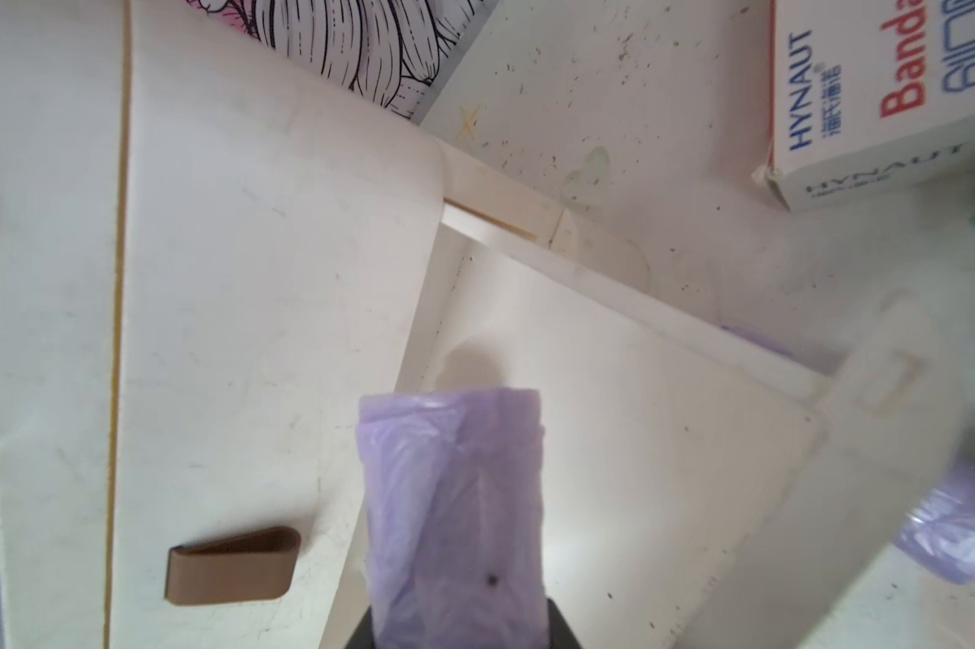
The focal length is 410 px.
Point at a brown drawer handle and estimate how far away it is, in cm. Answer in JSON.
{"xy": [240, 568], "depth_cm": 13.3}
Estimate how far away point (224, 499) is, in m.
0.13
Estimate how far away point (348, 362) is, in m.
0.13
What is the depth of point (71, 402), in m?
0.09
